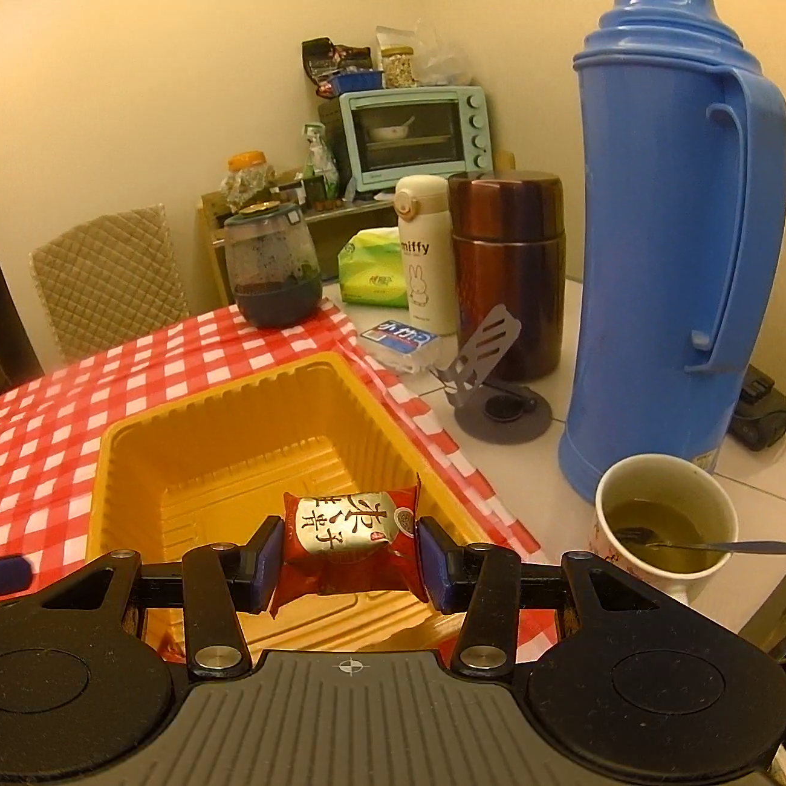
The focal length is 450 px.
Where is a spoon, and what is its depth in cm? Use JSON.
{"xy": [641, 535], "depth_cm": 22.0}
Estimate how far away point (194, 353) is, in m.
0.58
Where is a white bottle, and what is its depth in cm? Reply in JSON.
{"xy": [423, 219], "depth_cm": 45.1}
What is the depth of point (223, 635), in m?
0.06
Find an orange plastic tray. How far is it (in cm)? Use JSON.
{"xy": [188, 473], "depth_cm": 37.5}
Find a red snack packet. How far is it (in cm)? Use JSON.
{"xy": [349, 542], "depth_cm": 12.8}
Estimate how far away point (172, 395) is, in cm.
51.5
